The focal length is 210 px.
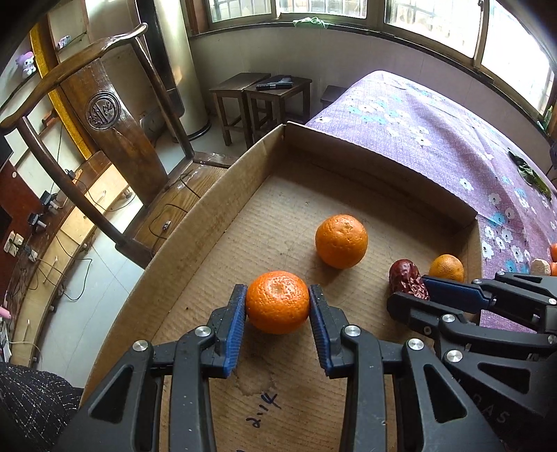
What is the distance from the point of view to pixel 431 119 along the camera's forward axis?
0.27m

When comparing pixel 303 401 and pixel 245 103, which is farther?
pixel 245 103

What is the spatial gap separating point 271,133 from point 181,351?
165 mm

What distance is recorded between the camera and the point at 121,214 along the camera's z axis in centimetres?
119.2

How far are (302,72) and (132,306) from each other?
146.2 cm

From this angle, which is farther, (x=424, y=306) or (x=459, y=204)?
(x=459, y=204)

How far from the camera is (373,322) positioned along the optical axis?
0.411 ft

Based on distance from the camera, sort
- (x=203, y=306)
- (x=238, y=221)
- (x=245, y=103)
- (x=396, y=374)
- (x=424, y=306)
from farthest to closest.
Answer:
(x=245, y=103)
(x=238, y=221)
(x=203, y=306)
(x=424, y=306)
(x=396, y=374)

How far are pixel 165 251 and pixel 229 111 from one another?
1.51 meters

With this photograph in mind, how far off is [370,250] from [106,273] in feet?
4.55

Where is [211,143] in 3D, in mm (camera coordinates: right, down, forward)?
(-517, -711, 1502)

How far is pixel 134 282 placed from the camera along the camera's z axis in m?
0.94

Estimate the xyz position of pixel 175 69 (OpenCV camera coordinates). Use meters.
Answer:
(-0.722, -1.168, 1.041)

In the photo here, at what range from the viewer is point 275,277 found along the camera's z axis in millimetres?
112

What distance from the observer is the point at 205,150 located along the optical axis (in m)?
1.46

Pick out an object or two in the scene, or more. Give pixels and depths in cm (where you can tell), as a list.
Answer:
- mandarin (277,301): 10.2 cm
- wrinkled red date (406,276): 12.0 cm
- purple cloth (418,132): 25.6 cm
- wooden chair (104,115)
- shallow cardboard box (223,209): 15.1 cm

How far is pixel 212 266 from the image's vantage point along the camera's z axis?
147 mm

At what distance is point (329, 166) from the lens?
0.18m
